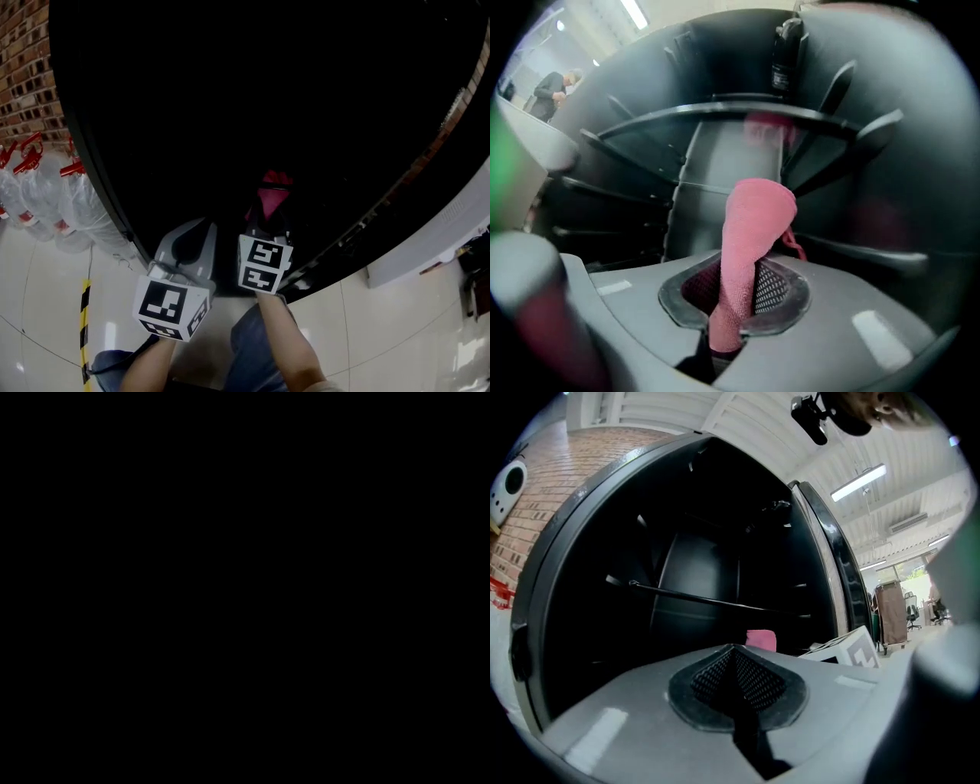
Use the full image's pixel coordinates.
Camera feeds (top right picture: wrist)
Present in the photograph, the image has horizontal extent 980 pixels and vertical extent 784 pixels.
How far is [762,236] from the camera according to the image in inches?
3.25

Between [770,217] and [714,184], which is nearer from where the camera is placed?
[770,217]

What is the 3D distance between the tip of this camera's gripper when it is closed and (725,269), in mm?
25

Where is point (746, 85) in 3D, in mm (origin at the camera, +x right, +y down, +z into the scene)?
(39, -408, 347)

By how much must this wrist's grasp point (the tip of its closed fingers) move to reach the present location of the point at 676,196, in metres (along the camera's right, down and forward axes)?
(-0.167, -0.042, 0.207)

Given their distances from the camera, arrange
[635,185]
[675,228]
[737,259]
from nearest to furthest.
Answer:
1. [737,259]
2. [635,185]
3. [675,228]

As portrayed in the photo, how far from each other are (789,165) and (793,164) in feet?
0.063

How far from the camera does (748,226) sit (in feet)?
0.281

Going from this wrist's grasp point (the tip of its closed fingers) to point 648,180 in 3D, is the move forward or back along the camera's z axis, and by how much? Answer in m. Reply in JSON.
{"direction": "forward", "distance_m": 0.118}

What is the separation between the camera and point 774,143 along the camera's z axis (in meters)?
0.321

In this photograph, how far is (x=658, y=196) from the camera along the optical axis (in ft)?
0.837

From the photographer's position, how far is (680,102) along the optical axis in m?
0.259

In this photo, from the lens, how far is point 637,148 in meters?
0.184

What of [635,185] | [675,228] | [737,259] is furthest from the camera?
[675,228]

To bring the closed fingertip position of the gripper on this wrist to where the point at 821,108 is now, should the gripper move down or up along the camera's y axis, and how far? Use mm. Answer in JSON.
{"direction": "up", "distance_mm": 161}

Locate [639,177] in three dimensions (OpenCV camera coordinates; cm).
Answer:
(-20.3, -3.0, 20.0)

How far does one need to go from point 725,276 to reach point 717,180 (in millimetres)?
258

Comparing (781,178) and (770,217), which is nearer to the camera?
(770,217)

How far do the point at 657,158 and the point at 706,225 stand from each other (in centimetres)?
20.7

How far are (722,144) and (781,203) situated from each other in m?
0.306

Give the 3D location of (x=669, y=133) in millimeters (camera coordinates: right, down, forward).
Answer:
(-176, -155, 261)

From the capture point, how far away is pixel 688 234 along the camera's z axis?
288mm

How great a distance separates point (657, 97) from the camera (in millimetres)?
185

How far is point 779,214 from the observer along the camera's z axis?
8.9cm

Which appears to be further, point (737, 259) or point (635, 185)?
point (635, 185)

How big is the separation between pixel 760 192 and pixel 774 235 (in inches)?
1.45
